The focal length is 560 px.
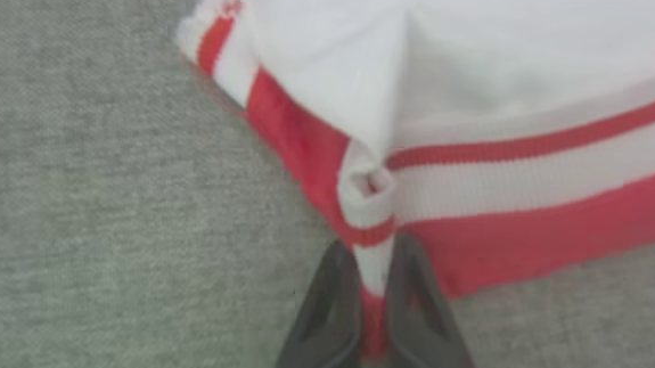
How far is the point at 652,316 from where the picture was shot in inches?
3.80

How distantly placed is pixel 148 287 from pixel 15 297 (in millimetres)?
22

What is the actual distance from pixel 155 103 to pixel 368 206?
0.05 meters

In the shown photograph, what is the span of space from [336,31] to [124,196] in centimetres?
4.9

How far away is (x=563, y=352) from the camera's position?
0.10 m

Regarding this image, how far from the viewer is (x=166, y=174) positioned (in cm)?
10.6

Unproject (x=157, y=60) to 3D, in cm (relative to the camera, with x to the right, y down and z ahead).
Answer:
(-3.2, -2.4, 11.3)

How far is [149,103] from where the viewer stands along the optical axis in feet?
0.36

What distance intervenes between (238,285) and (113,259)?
2.2 centimetres

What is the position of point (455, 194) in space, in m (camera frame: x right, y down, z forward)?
(0.023, 0.002, 0.100)

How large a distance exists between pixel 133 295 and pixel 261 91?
0.139 ft

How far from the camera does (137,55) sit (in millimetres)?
114

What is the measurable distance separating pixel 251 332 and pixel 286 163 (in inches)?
1.20

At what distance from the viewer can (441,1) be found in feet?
0.35

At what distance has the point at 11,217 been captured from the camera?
4.11 inches

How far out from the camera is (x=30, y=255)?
10.2 cm

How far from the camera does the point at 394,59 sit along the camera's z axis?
10.0 centimetres

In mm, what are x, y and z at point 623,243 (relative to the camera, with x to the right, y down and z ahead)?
(56, 11, 99)
